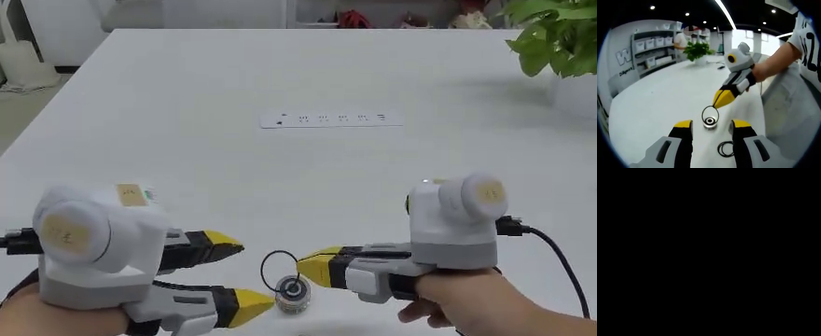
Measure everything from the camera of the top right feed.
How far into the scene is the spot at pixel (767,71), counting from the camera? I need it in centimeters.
19.1
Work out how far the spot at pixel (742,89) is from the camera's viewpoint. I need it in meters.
0.156
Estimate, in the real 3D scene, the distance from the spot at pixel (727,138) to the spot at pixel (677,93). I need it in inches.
12.0
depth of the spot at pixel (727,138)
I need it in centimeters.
15.8
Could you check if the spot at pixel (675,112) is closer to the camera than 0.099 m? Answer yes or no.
no
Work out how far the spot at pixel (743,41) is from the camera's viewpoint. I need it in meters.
3.855
